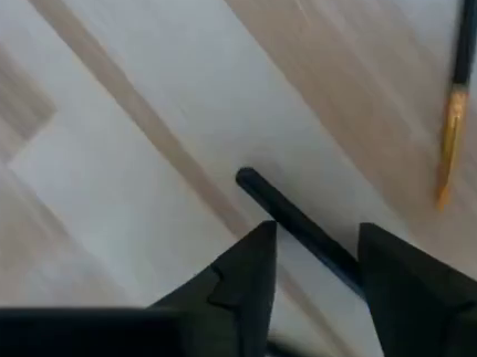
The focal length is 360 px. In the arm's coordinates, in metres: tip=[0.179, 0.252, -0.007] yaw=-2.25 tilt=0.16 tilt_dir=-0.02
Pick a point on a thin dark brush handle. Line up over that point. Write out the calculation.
Thin dark brush handle: pixel (296, 228)
Going straight down, the gripper lands at: (319, 234)
Error right in the picture ≈ -0.007 m
Error up in the picture ≈ 0.002 m
Picture right, in the arm's axes = (cos(yaw), sin(yaw)) = (cos(-2.25), sin(-2.25)) = (-0.628, -0.778)
Picture up, in the arm's axes = (-sin(yaw), cos(yaw)) = (0.778, -0.628)
Move = error right × picture right + error up × picture up = -0.007 × (-0.628, -0.778) + 0.002 × (0.778, -0.628) = (0.006, 0.004) m
New position = tip + move = (0.179, 0.252) + (0.006, 0.004) = (0.185, 0.256) m
Distance to move = √(0.006² + 0.004²) = 0.007 m
Lined up before the move (within 0.02 m)? 0.007 < 0.02, so yes
